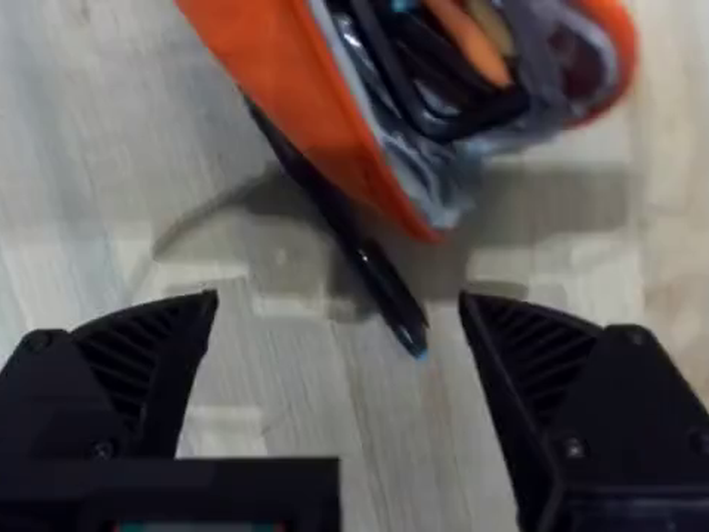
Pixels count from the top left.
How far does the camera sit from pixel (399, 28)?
~19.5 centimetres
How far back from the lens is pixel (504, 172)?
~23.4 centimetres
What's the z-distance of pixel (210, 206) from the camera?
~23.9 centimetres
